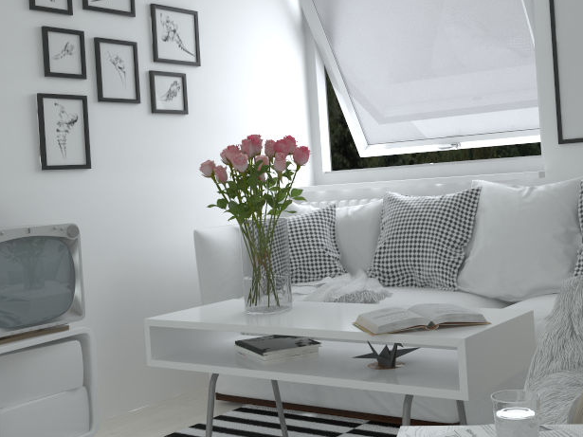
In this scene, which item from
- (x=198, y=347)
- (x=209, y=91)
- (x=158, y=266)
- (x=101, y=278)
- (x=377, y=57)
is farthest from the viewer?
(x=377, y=57)

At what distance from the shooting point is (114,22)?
3686 mm

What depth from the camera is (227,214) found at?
4218 millimetres

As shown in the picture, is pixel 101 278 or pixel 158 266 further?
pixel 158 266

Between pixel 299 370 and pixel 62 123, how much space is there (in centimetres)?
156

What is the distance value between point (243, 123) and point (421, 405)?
1.88 m

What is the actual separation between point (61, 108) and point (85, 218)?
0.46m

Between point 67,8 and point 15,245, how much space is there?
1.14 m

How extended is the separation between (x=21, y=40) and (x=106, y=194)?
28.5 inches

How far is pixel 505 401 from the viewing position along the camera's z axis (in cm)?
114

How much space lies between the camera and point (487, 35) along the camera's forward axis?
13.7ft

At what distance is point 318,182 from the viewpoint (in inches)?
188

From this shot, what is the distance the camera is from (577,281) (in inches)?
78.0

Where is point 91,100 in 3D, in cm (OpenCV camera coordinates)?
(-84, -50, 358)

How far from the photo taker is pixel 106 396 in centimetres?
361

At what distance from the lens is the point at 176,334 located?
2.98 metres

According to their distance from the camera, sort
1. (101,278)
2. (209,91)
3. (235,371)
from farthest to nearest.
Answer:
(209,91) → (101,278) → (235,371)

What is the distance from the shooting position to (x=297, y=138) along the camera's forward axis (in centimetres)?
467

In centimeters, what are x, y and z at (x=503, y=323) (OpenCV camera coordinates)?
(59, 29, 232)

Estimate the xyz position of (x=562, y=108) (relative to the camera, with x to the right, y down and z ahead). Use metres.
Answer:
(1.22, -0.49, 3.70)

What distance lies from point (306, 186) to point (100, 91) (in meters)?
1.48

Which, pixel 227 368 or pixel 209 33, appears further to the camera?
pixel 209 33

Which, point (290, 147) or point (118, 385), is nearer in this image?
point (290, 147)
